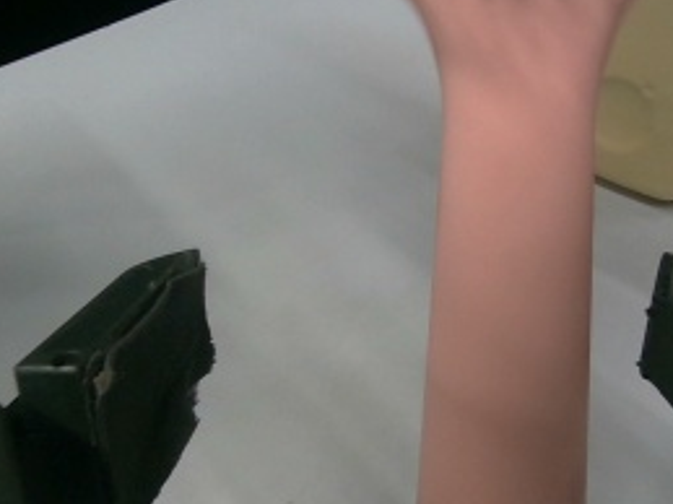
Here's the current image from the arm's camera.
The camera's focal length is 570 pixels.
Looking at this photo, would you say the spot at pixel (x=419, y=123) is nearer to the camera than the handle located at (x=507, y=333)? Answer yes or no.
no
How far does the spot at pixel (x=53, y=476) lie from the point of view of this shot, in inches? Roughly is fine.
about 3in
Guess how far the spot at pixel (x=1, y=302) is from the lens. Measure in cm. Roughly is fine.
about 27cm
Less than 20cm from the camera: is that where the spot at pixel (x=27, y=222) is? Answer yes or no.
no
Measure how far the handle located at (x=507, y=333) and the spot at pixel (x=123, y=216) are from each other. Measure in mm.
about 249mm
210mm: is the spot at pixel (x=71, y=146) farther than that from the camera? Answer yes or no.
yes
